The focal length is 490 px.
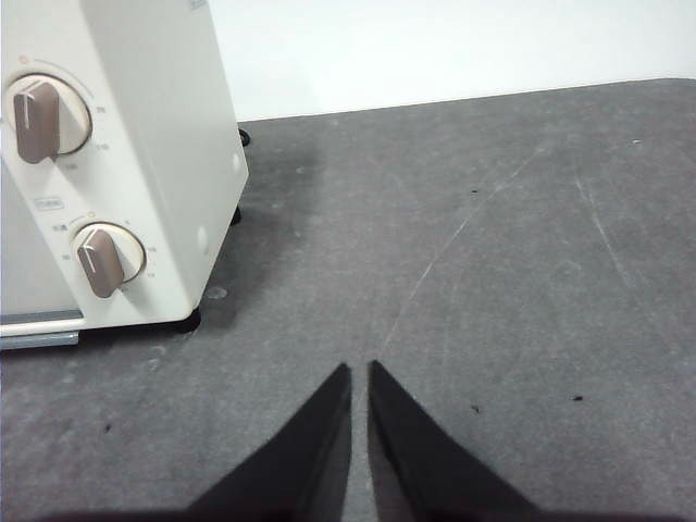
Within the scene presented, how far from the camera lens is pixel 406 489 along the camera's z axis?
0.072 metres

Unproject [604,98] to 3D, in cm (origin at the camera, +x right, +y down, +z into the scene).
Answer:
(32.5, -21.2, 64.9)

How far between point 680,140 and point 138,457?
56.6cm

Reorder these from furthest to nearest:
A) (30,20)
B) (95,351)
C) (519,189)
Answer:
1. (519,189)
2. (95,351)
3. (30,20)

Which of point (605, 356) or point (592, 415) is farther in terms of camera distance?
point (605, 356)

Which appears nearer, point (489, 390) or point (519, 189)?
point (489, 390)

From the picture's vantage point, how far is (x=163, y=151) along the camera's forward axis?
0.265 meters

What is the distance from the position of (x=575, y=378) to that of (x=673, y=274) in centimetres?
12.8

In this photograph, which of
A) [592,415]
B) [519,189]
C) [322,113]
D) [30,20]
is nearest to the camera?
[30,20]

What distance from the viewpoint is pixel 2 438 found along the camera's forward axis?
263mm

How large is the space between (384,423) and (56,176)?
0.223m

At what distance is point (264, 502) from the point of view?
0.067m

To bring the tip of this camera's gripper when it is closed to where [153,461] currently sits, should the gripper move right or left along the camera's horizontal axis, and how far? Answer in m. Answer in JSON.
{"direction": "left", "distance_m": 0.101}

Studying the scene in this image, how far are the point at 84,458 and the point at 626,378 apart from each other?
28.4 centimetres

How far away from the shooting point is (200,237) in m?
0.310

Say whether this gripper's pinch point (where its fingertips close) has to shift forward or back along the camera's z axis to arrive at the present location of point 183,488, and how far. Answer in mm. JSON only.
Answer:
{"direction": "forward", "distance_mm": 107}

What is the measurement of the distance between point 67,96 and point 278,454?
0.676 feet

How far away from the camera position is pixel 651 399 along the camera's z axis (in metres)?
0.249

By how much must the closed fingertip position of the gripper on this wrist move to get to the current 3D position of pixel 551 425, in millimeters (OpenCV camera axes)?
(95, 52, 118)

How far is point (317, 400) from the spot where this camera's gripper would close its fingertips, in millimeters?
26

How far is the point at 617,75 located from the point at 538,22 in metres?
0.141

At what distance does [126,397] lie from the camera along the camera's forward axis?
0.281 m

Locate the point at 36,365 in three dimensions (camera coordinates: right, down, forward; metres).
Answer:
(-0.201, 0.067, 0.309)

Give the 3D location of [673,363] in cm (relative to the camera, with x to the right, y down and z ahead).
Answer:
(17.2, 5.7, 26.8)

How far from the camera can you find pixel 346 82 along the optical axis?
681 millimetres

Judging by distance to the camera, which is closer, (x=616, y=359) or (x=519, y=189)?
(x=616, y=359)

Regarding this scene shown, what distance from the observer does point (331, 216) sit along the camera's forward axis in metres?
0.443
